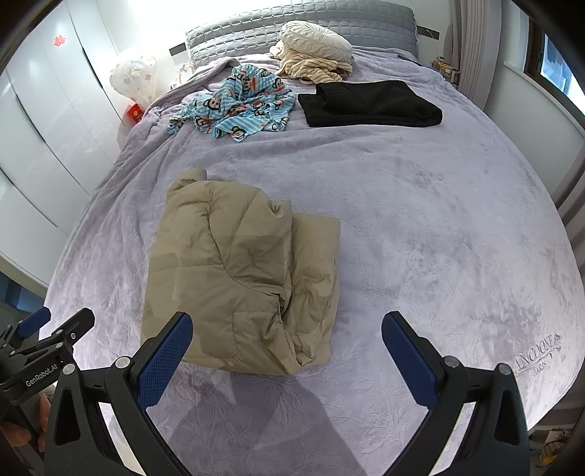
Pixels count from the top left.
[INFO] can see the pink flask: no
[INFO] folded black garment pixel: [369, 104]
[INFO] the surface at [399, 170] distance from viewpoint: 46 cm
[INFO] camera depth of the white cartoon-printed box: not found
